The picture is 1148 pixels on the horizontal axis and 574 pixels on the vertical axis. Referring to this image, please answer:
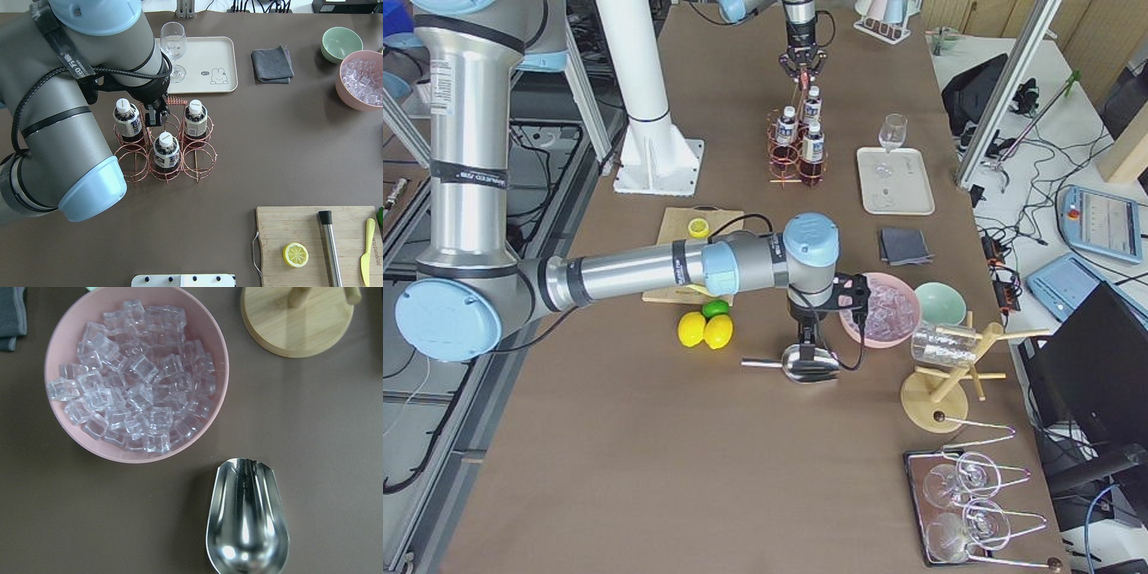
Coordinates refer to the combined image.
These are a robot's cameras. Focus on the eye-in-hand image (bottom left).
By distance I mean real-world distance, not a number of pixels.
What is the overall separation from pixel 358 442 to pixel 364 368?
3.94 inches

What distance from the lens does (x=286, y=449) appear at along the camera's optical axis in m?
0.373

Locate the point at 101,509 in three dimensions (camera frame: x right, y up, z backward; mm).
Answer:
(-125, -111, -384)

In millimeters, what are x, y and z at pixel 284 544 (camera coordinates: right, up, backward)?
(111, -139, -333)

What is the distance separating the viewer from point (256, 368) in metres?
0.384

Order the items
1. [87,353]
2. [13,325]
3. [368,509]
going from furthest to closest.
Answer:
[13,325] → [368,509] → [87,353]

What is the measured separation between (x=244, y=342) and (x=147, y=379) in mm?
146

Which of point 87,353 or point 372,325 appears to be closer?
point 87,353

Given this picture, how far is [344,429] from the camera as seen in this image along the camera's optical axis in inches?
14.54

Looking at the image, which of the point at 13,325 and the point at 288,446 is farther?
the point at 13,325

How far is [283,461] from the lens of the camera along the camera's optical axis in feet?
1.220

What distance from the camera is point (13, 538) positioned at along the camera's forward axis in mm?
390

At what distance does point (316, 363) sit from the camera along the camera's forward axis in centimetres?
37.8

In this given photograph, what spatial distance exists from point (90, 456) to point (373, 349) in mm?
417

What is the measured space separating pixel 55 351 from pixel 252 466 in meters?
0.273

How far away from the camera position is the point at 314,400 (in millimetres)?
375

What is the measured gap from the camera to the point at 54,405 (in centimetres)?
29.4
